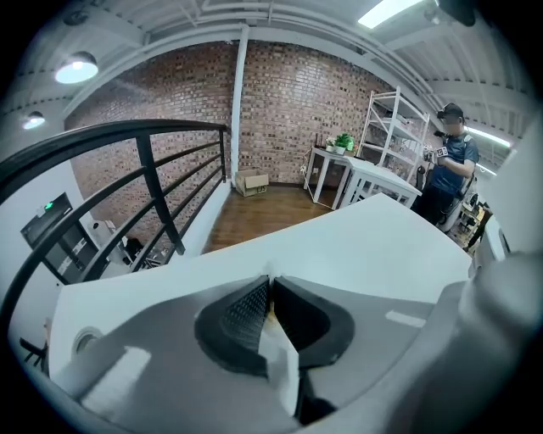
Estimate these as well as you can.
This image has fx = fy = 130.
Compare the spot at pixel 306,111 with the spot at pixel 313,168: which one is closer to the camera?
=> the spot at pixel 306,111
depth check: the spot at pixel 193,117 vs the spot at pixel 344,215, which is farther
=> the spot at pixel 193,117
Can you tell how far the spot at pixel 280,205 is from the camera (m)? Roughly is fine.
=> approx. 1.8 m
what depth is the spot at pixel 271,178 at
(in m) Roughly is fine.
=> approx. 2.2 m
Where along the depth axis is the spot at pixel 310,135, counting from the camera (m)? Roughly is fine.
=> approx. 1.8 m
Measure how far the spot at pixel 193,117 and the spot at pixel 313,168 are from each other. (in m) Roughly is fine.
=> approx. 2.1 m
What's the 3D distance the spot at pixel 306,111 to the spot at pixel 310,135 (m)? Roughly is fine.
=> approx. 0.4 m
